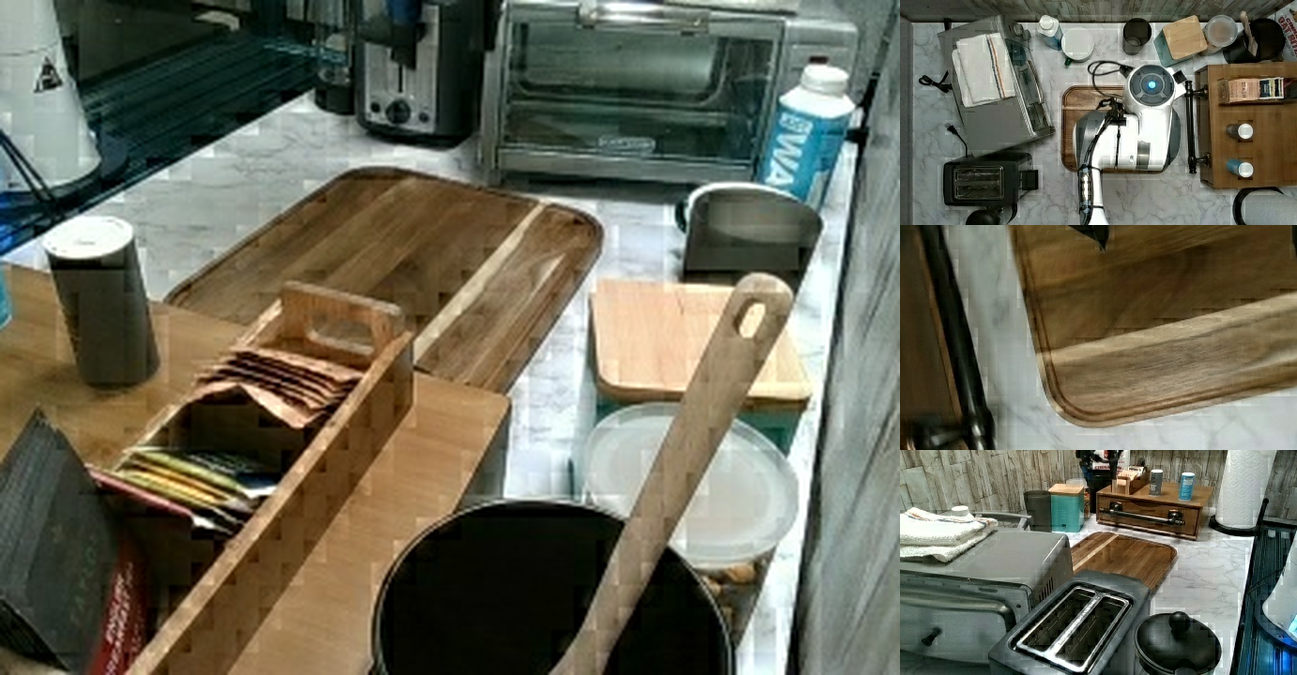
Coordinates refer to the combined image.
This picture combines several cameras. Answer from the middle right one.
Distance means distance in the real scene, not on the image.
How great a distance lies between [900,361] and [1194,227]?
0.309 m

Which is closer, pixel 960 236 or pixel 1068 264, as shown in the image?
pixel 1068 264

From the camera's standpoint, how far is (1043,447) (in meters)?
0.406

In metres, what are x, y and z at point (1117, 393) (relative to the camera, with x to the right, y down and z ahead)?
(0.019, 0.056, 0.385)

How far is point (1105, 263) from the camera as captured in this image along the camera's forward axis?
0.399m

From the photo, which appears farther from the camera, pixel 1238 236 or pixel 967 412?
pixel 1238 236

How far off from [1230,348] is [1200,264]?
0.301 ft

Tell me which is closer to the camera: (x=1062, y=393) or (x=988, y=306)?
(x=1062, y=393)

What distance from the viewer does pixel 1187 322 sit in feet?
1.253

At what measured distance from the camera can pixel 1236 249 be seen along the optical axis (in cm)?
38.3

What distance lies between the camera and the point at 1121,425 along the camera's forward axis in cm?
39.6

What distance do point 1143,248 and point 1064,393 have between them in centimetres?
17.2

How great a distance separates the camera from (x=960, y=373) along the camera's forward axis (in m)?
0.340

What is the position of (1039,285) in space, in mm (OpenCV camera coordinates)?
(-63, -56, 408)

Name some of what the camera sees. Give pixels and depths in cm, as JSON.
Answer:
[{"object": "cutting board", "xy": [1201, 333], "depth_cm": 37.9}, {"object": "handle", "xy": [952, 333], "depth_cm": 34.4}]

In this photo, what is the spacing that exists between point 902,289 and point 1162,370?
0.864 ft

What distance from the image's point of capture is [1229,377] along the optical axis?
1.223 ft

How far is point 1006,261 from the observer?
430mm
